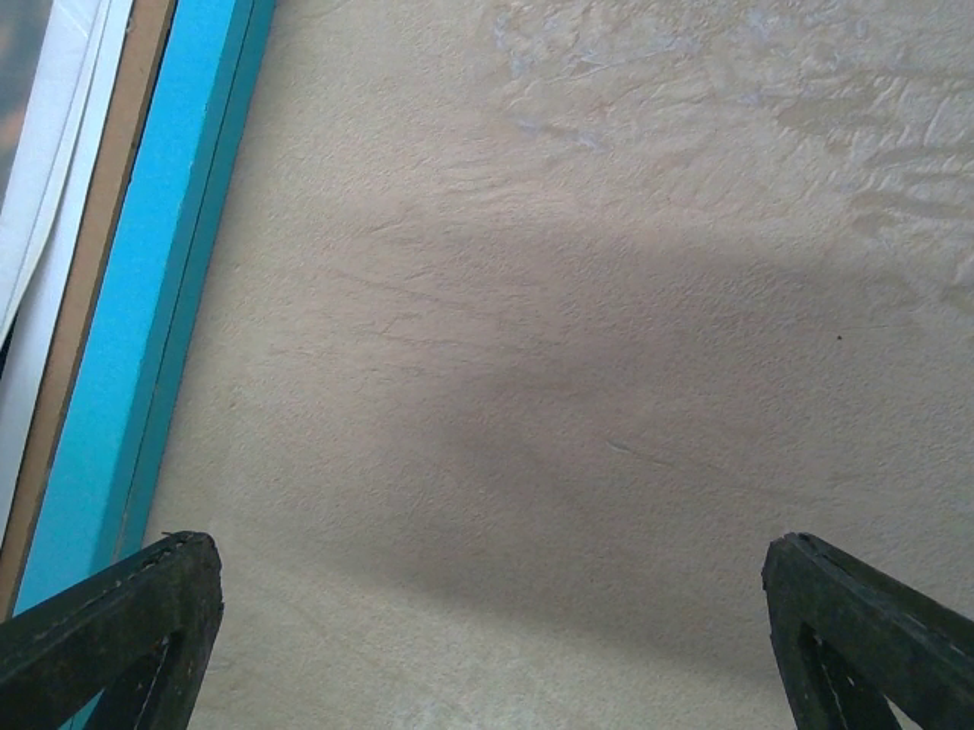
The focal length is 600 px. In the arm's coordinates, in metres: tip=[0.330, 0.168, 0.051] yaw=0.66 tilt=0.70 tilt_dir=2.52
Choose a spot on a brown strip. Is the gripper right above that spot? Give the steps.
Brown strip: at (116, 168)
Going straight down, the gripper lands at: (534, 546)
Error right in the image ≈ -0.128 m
Error up in the image ≈ 0.107 m
Image right, in the arm's axes = (cos(yaw), sin(yaw)) = (cos(0.66), sin(0.66)) = (0.790, 0.613)
Image up, in the arm's axes = (-sin(yaw), cos(yaw)) = (-0.613, 0.790)
Move = error right × image right + error up × image up = -0.128 × (0.790, 0.613) + 0.107 × (-0.613, 0.790) = (-0.167, 0.006) m
New position = tip + move = (0.330, 0.168) + (-0.167, 0.006) = (0.163, 0.174) m
Distance to move = √((-0.167)² + 0.006²) = 0.167 m
Lined up (within 0.02 m)? 0.167 ≥ 0.02, so no
